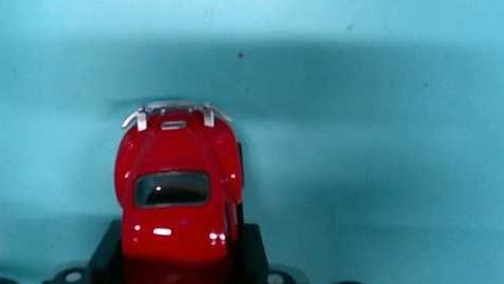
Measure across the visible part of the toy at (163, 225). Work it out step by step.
Actual size ~ 3.8 cm
Edges: (122, 225), (238, 225)
Size in the image = 238 - 122 = 116 px
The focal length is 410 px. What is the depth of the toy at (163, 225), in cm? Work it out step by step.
Distance = focal length * actual size / size in the image = 410 * 3.8 / 116 = 13.4 cm
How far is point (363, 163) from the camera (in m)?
0.157
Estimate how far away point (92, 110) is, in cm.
15.6
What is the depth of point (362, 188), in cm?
15.9
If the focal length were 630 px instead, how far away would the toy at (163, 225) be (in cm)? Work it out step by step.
Distance = focal length * actual size / size in the image = 630 * 3.8 / 116 = 20.6 cm
